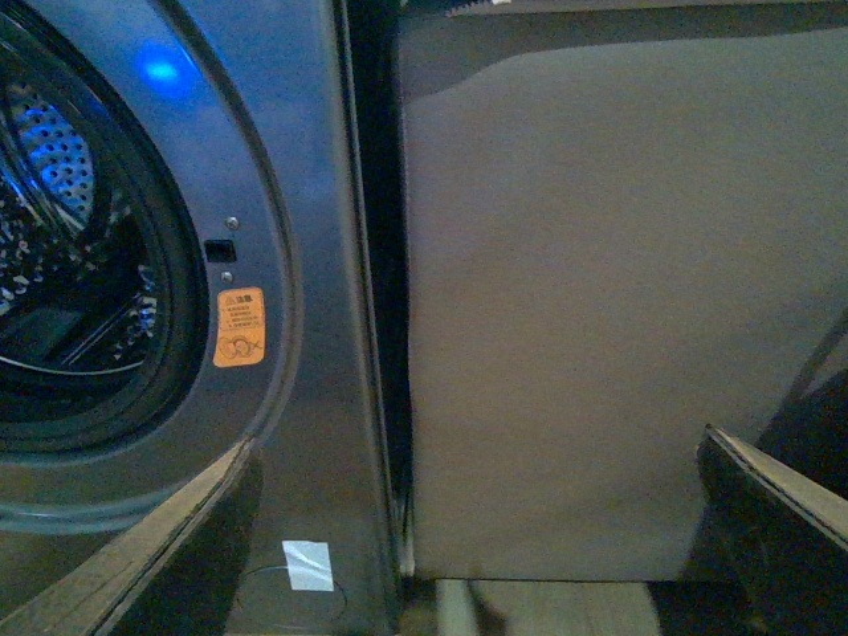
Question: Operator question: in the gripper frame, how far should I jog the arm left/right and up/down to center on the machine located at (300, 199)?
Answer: Left: 8 cm and down: 2 cm.

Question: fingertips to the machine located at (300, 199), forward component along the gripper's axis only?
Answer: About 23 cm.

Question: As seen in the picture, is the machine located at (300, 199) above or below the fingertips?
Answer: Above.

